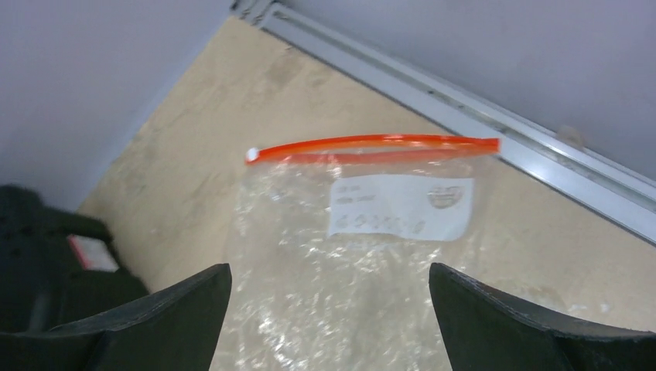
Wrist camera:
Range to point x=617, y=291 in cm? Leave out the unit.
24.2

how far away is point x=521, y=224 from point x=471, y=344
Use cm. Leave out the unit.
21.0

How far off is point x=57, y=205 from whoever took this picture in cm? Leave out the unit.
46.2

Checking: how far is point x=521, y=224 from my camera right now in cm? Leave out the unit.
27.6

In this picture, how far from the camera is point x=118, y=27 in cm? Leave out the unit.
40.6

